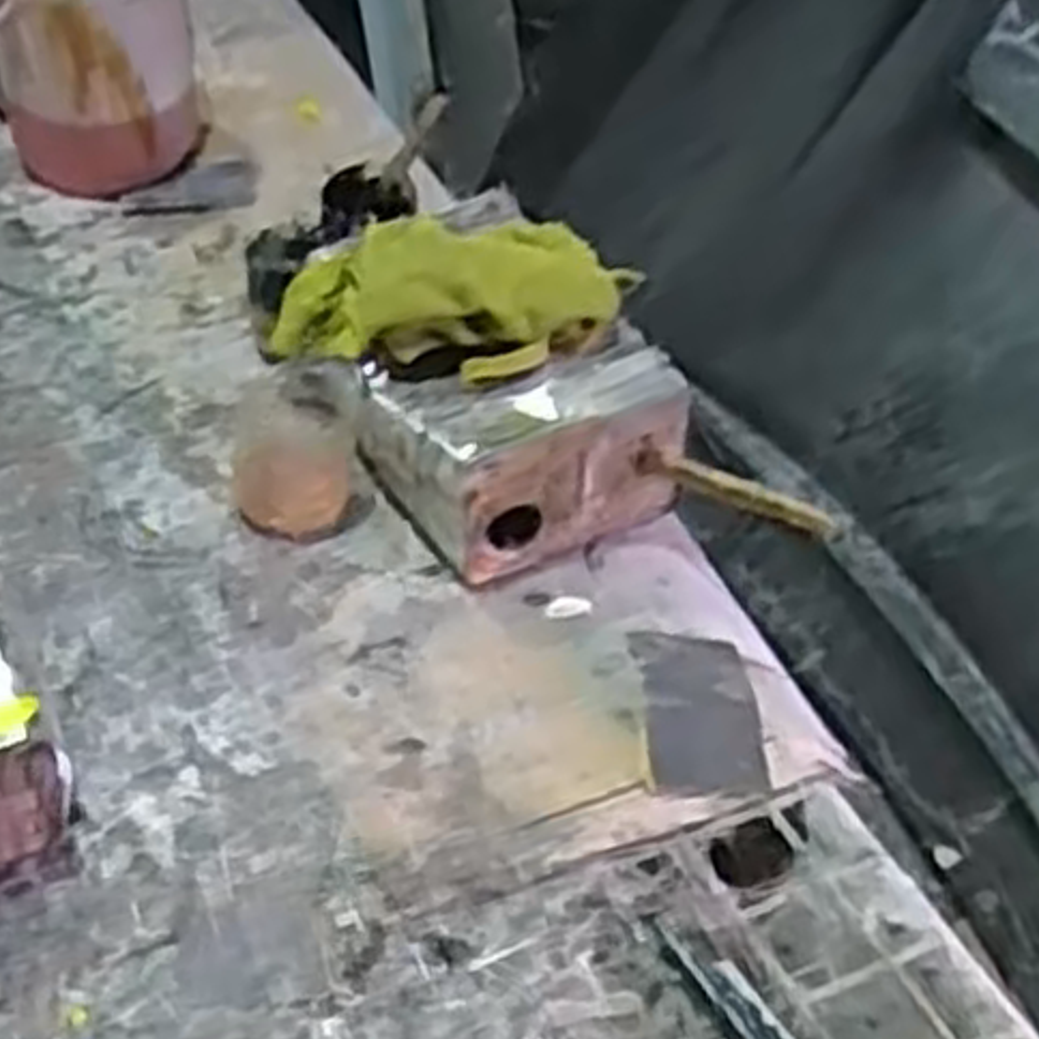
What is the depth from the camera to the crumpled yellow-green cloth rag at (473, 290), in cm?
92.5
